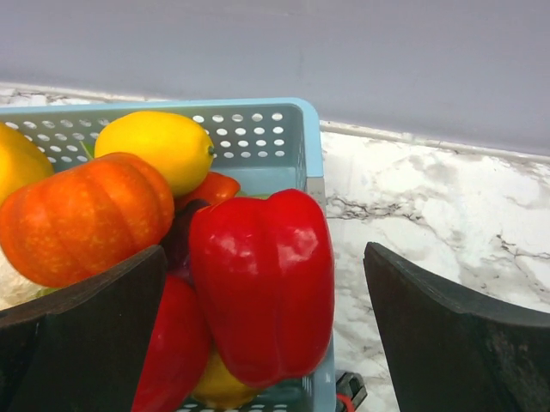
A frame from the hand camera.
- From where this photo was taken, how far away is the pumpkin @ (82, 215) (inches)? No need to be exact. Answer in JSON.
- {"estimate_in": 6}
- From where this photo was taken, how far away is the surface at (301, 21) (inches)? No need to be exact. Answer in JSON.
- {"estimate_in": 10}
- From where this photo was taken, how far away is the red pepper @ (262, 283) (inches)? No need to be exact. Answer in JSON.
- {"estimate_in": 6}
